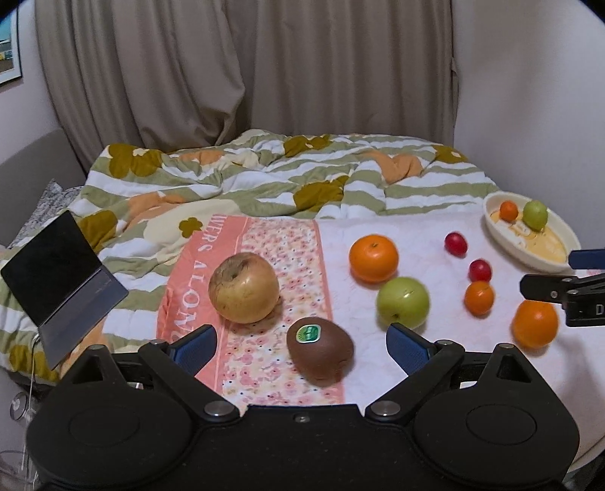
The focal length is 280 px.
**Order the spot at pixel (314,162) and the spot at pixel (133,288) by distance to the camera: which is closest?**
the spot at pixel (133,288)

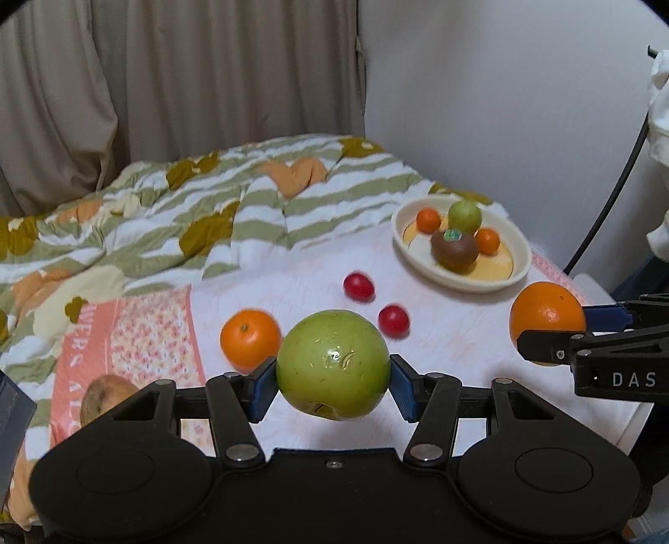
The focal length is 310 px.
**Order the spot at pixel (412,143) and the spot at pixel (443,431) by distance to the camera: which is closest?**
the spot at pixel (443,431)

